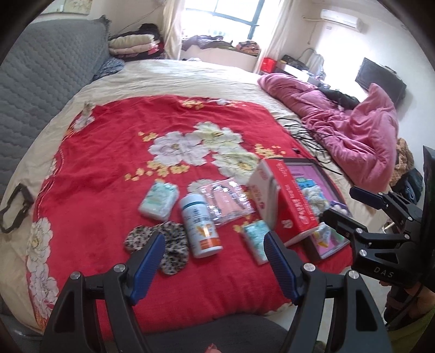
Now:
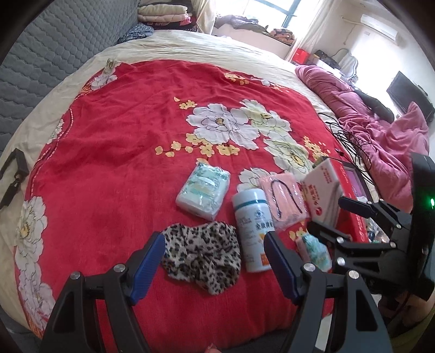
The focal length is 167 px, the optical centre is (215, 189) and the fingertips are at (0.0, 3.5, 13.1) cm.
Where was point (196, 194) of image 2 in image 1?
[152, 204]
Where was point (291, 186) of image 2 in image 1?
[232, 188]
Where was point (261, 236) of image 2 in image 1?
[198, 227]
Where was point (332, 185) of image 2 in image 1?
[268, 180]
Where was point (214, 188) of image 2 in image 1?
[164, 198]
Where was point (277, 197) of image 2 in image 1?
[217, 199]
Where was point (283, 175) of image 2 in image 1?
[225, 181]
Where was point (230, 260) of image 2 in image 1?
[178, 247]
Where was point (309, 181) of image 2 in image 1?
[252, 182]
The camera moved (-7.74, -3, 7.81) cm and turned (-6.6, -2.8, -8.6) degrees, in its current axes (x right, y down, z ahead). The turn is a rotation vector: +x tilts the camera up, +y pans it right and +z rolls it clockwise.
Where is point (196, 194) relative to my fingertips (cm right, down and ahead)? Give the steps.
Same point in image 1: (152, 204)
Lens distortion: too large to triangulate
Depth ≈ 21.8 cm
Right of the camera = (x − centre x) × depth / focal length = (196 − 215) × 21.8 / 167 = -2.5 cm
Down from the camera = (y − centre y) × depth / focal length = (194 − 189) × 21.8 / 167 = 0.7 cm
Offset = (right, down, depth) − fingertips = (-2.5, 0.7, 21.8) − (0.0, 3.5, 13.1) = (-2.5, -2.8, 8.7) cm
If I closed now, would that point be between the fingertips? no
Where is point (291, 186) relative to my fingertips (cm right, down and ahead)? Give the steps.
Same point in image 1: (232, 188)
Lens distortion: too large to triangulate
Depth ≈ 27.8 cm
Right of the camera ≈ 13.5 cm
Down from the camera ≈ -0.7 cm
Offset = (right, down, depth) − fingertips = (13.5, -0.7, 27.8) − (0.0, 3.5, 13.1) = (13.5, -4.2, 14.7) cm
If I closed now, would that point be between the fingertips? no
